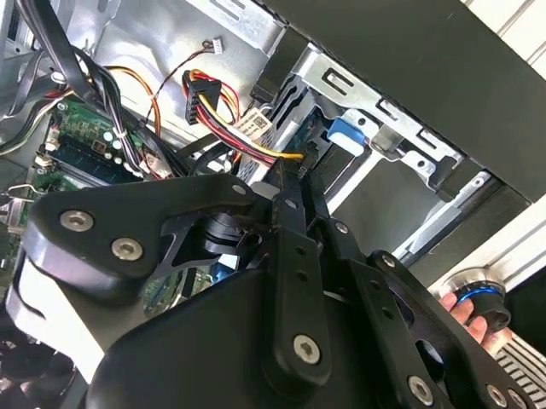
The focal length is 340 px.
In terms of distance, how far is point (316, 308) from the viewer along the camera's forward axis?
74 millimetres

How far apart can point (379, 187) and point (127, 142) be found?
0.18 metres

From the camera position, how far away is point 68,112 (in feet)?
0.93

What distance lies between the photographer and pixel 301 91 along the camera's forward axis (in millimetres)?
188

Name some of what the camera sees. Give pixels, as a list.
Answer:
- disk wire (272, 154)

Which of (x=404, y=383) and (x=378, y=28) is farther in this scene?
(x=378, y=28)

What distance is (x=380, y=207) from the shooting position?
9.23 inches

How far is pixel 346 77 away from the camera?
0.402 feet

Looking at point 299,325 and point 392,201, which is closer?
point 299,325

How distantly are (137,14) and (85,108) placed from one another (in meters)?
0.09

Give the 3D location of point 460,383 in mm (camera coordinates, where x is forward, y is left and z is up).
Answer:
(82, -46, -44)

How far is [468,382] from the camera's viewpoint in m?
0.08

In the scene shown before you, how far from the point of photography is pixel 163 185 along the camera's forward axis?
0.09 metres

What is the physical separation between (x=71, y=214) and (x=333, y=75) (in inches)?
3.79

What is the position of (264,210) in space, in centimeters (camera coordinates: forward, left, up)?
(11.8, 0.2, -0.3)

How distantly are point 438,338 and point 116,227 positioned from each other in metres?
0.09

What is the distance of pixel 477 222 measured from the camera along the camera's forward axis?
15.2 centimetres

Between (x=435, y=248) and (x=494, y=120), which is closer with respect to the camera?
(x=494, y=120)
